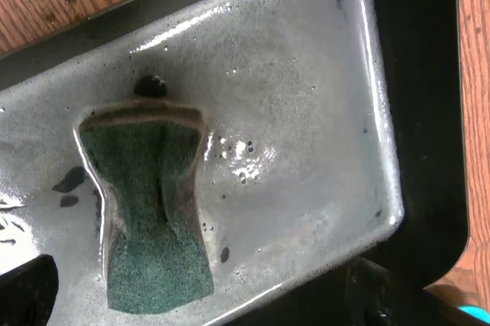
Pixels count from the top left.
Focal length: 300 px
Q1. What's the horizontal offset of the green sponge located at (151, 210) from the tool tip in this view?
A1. left 2.2 cm

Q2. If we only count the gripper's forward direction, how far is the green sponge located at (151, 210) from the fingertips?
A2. around 4.1 cm

